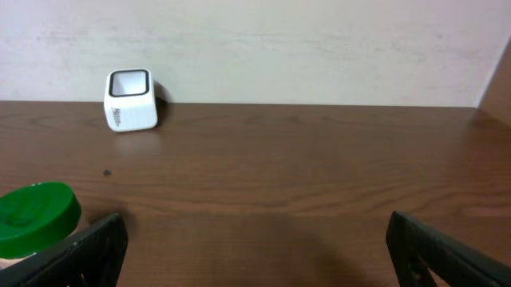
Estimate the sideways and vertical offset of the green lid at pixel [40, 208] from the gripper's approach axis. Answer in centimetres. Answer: Left: 17.5 cm, down: 6.5 cm
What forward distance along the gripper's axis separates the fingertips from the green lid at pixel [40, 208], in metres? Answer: 0.095 m
